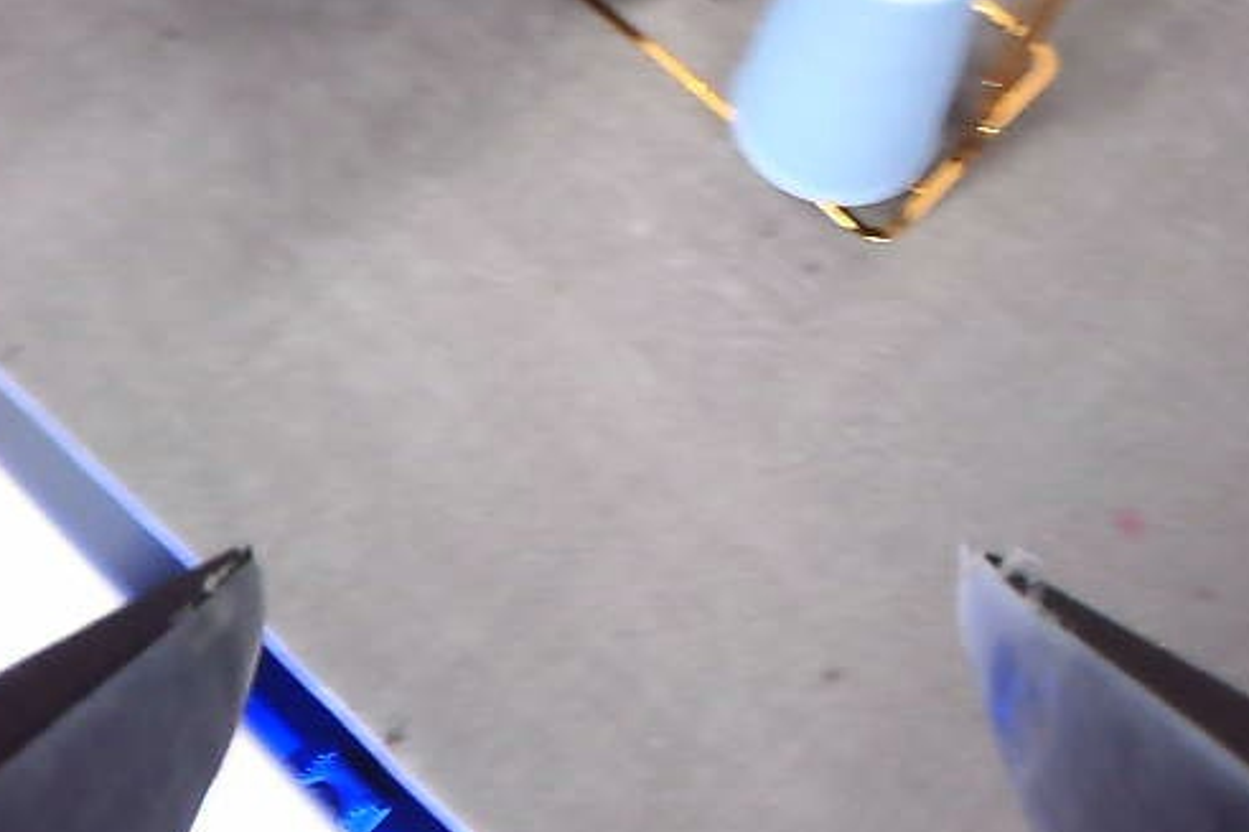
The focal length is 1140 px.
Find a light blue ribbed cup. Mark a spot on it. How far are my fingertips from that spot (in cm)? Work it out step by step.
Where the fingertips would meet: at (644, 633), depth ~ 12.3 cm
Light blue ribbed cup: at (855, 57), depth ~ 37.4 cm
Ahead = object depth - fingertip depth = 37.4 - 12.3 = 25.1 cm
Right of the fingertips ~ 7.1 cm
Down from the fingertips ~ -12.8 cm
Straight-line distance = sqrt(ahead**2 + right**2 + down**2) = sqrt(25.1**2 + 7.1**2 + (-12.8)**2) = 29.1 cm
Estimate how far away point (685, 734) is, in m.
0.420
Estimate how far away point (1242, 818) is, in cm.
8.7
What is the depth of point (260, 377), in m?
0.458
